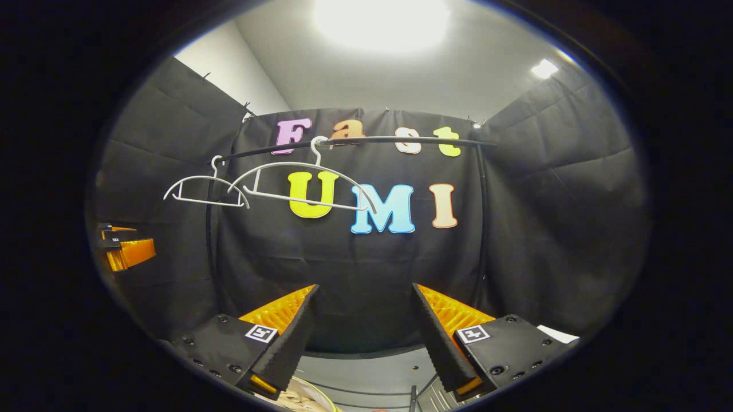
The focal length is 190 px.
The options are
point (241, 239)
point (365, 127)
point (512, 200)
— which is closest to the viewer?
point (512, 200)

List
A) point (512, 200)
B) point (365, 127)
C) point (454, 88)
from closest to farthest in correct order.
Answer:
point (512, 200) < point (365, 127) < point (454, 88)

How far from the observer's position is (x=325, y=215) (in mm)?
1009

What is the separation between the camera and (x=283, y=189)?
40.00 inches

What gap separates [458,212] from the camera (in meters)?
1.01

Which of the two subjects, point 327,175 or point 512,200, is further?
point 327,175

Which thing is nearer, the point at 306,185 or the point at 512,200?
the point at 512,200

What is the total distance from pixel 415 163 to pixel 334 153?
0.51 m

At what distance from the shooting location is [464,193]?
104.4 centimetres

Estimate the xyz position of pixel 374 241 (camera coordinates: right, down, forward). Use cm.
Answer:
(3.7, 19.3, 98.0)

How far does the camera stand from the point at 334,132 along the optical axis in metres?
1.11

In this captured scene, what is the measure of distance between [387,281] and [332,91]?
2742 mm

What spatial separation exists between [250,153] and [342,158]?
670 millimetres

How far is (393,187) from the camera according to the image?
1.02 metres

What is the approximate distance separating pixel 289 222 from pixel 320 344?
93.4 cm

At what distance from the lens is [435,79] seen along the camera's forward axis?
68.16 inches

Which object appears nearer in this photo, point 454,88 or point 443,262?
point 443,262

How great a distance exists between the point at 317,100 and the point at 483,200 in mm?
2723

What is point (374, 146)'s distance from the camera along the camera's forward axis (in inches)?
42.97

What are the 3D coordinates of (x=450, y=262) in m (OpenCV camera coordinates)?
(0.497, 0.356, 0.977)

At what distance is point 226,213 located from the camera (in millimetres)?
909

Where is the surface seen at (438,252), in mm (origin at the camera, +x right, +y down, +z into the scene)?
(411, 276, 978)

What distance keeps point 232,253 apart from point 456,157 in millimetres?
1606
